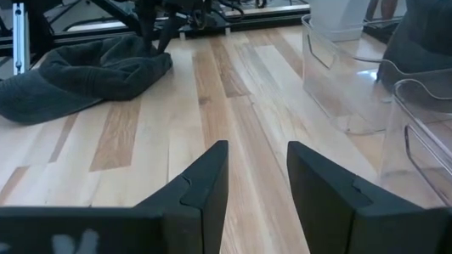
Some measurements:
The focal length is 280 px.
Forward gap along the approach axis between gripper tips and the hat located at <92, 72>? No need to be exact. Around 12 in.
Quick one: lateral offset from the jaws to the hat located at <92, 72>? No need to be exact. Left 9 in.
